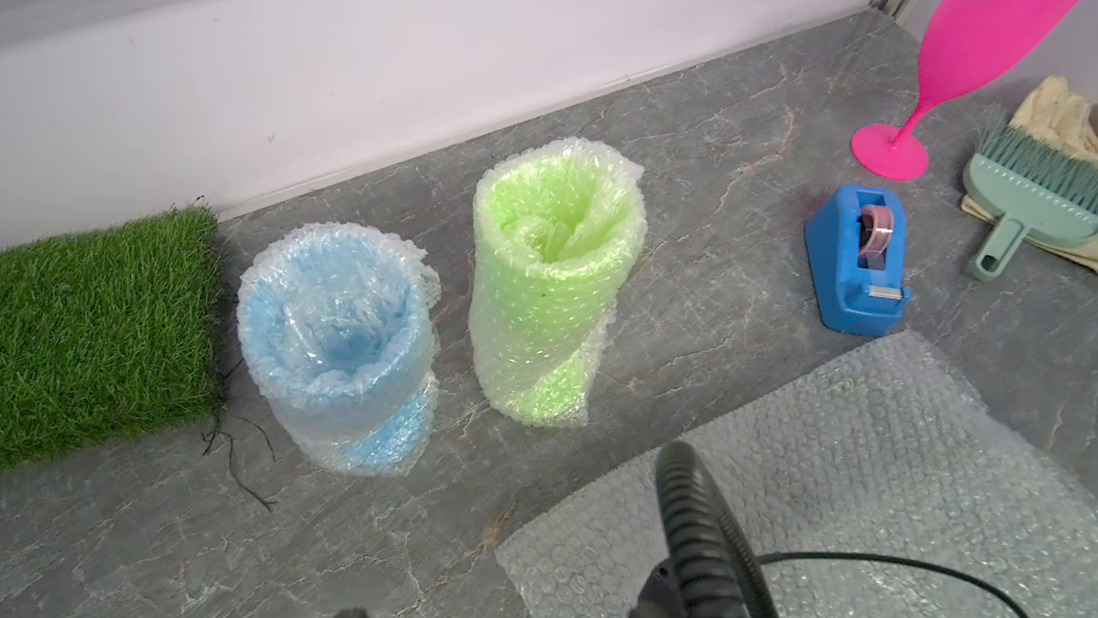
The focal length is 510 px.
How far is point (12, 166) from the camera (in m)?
0.43
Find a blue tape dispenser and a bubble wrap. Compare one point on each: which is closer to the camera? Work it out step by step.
Blue tape dispenser: at (859, 227), depth ≈ 42.6 cm
Bubble wrap: at (559, 220), depth ≈ 30.3 cm
Depths: 30.3 < 42.6
Answer: bubble wrap
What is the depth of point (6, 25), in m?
0.37
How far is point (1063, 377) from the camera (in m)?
0.41
